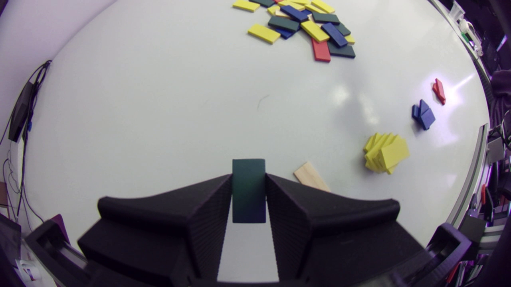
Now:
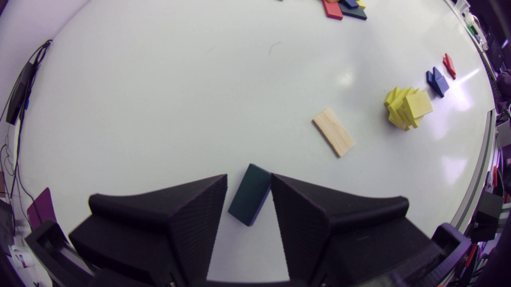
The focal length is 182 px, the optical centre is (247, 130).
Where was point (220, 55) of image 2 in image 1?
[212, 108]
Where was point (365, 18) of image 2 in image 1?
[353, 56]
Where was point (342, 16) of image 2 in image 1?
[330, 59]
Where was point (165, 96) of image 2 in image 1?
[165, 147]
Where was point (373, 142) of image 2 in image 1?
[348, 186]
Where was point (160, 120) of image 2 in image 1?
[162, 168]
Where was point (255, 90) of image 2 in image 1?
[244, 145]
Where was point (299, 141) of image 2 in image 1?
hidden
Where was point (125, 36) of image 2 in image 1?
[123, 75]
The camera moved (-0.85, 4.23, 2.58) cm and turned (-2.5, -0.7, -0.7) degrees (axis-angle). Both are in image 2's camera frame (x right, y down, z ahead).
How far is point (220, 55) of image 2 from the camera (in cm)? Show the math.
In image 1: (212, 108)
Lens distortion: too large to triangulate
Depth by eye ≈ 16.9 cm
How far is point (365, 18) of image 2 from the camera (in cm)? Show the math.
In image 1: (353, 56)
Lens distortion: too large to triangulate
Depth by eye ≈ 17.4 cm
